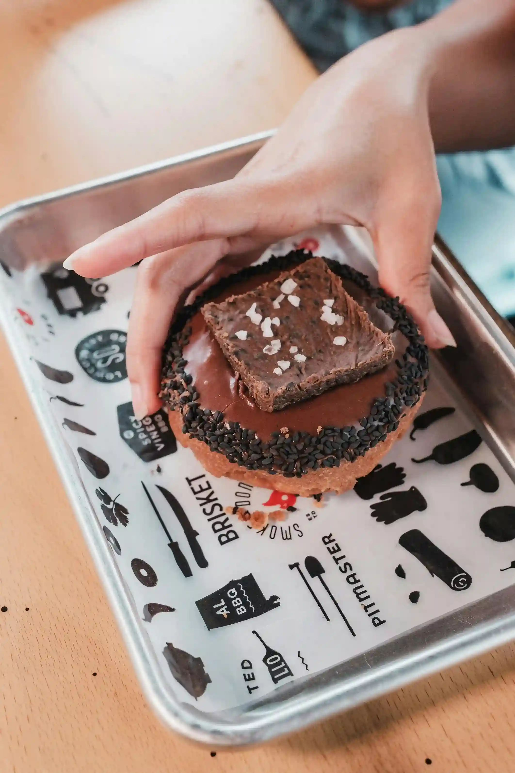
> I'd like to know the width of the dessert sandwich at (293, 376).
93mm
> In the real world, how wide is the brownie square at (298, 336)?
48mm
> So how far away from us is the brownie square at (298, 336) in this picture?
312mm
